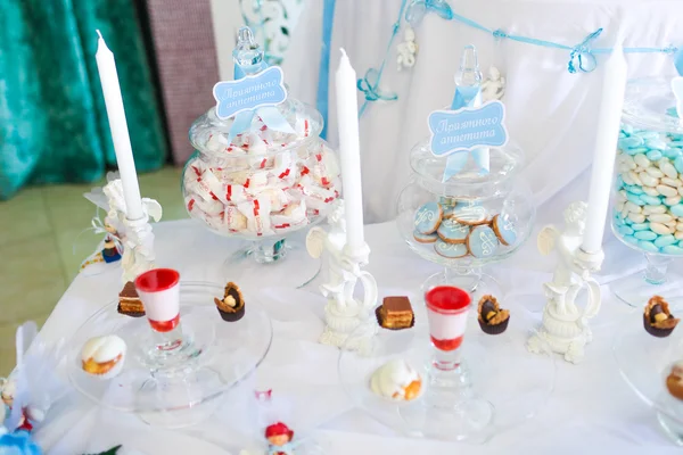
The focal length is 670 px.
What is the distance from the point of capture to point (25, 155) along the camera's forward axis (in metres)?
2.64

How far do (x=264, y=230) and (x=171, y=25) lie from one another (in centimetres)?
168

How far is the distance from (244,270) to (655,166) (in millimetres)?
712

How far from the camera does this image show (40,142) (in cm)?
269

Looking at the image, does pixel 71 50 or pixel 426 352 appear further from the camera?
pixel 71 50

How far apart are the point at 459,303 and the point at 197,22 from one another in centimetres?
207

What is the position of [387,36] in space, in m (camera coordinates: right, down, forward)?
(0.10, -0.42, 1.46)

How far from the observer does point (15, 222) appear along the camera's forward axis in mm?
2514

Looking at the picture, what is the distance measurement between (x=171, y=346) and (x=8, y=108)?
1983 mm

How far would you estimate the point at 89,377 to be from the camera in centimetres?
87

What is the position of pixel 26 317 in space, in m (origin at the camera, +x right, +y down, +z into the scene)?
(-0.93, 0.27, 1.97)

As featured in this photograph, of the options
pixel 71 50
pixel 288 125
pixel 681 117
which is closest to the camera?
pixel 681 117

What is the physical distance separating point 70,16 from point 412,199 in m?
1.86

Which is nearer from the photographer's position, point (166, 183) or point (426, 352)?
point (426, 352)

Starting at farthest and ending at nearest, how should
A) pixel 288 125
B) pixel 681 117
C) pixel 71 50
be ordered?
pixel 71 50 → pixel 288 125 → pixel 681 117

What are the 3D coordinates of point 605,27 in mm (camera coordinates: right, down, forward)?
(426, -323, 1077)

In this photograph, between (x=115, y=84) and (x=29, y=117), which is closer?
(x=115, y=84)

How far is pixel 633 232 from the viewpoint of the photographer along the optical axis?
1.04m

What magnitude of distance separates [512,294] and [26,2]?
218 centimetres

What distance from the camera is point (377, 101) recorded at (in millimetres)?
1532

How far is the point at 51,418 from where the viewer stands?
91 centimetres

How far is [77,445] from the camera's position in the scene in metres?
0.88

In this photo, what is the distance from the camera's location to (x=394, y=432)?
2.83ft
